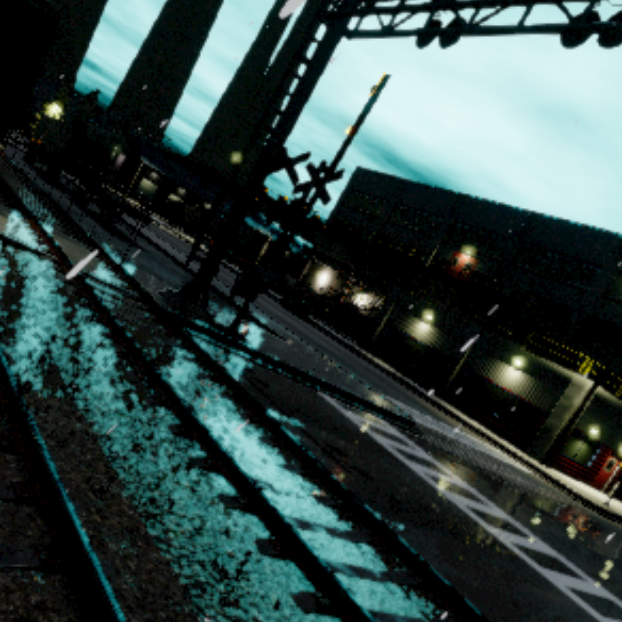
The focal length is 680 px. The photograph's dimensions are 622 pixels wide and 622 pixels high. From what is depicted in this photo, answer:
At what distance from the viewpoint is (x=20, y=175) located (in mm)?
31584

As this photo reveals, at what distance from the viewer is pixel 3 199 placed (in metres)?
20.3

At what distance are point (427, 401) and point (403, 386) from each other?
2057 mm

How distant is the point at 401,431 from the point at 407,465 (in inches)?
196

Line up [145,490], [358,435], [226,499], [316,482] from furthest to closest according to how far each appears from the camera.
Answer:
1. [358,435]
2. [316,482]
3. [226,499]
4. [145,490]

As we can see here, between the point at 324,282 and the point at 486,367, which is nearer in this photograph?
the point at 486,367

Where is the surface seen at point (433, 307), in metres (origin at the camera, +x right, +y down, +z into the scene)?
(7.91, 0.04, 45.37)

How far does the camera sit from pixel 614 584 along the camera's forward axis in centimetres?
1518

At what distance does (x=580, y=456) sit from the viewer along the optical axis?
123 feet

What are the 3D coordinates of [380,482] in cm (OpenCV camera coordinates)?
(125, 320, 1234)

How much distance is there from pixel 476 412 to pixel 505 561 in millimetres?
28478

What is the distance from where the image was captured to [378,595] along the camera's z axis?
6615mm

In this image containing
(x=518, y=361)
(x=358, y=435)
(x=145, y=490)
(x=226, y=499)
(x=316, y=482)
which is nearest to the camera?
(x=145, y=490)

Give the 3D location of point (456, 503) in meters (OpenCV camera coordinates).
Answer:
(3.08, 4.16, 14.33)

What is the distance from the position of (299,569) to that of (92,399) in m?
3.36

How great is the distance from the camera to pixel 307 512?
7.93 m

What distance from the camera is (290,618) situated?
5.12 metres

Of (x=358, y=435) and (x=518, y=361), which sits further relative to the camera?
(x=518, y=361)

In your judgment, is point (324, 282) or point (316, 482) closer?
point (316, 482)

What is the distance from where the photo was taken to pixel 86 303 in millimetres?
12035

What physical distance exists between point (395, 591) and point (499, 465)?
20.5m

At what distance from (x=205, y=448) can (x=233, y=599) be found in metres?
2.93

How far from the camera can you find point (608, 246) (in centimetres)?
4730
